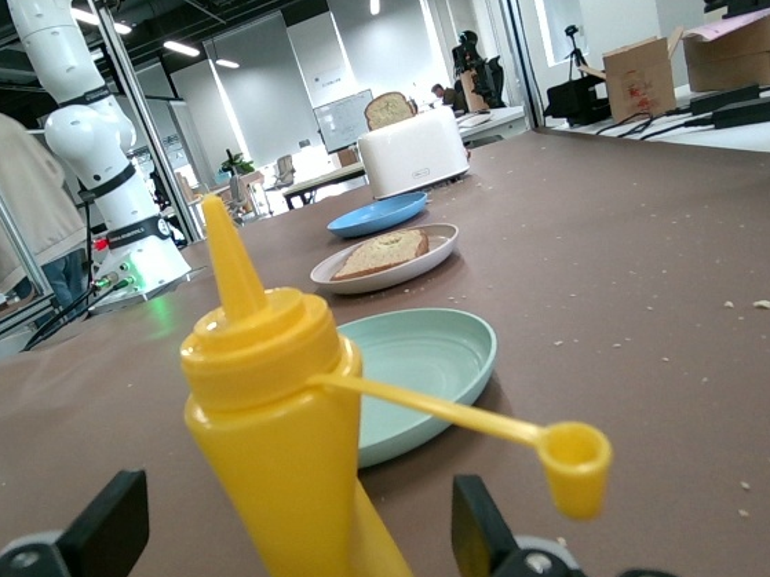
* **TCP correction for the yellow squeeze bottle seen at x=276, y=434 (metres; use signs: + is right and up):** 0.00, 0.03
* **the plate seen at x=435, y=351 from gripper fingertips (metres):** 0.26
